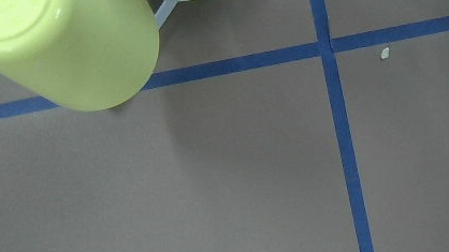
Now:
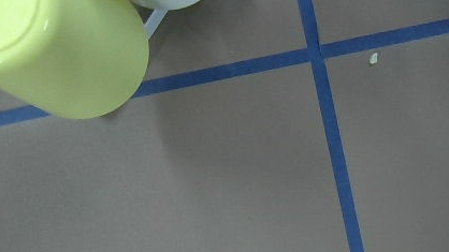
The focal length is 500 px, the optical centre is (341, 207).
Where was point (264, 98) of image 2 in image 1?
[274, 92]
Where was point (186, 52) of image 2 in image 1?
[195, 44]
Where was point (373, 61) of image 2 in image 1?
[384, 56]
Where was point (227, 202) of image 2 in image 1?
[234, 196]
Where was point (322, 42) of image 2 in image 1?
[333, 36]
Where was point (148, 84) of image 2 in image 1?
[157, 76]
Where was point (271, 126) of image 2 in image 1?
[280, 120]
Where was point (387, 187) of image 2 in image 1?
[396, 183]
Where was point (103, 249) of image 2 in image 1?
[109, 243]
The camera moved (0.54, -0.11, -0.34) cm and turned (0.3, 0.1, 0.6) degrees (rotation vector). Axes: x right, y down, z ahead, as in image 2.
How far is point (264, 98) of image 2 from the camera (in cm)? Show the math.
In image 1: (274, 92)
Lens distortion: small
With the camera's turn undone = (274, 92) rotated by (-0.3, -0.1, -0.6) degrees = (272, 95)
Parallax in x = 272 - 264 = 8 px, too small to triangulate
Estimated depth ≈ 34.6 cm
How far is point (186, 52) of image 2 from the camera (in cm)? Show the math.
In image 1: (195, 44)
Lens distortion: small
With the camera's turn undone = (195, 44) rotated by (-0.3, -0.1, -0.6) degrees = (193, 48)
Parallax in x = 193 - 186 = 7 px, too small to triangulate
Estimated depth ≈ 34.2 cm
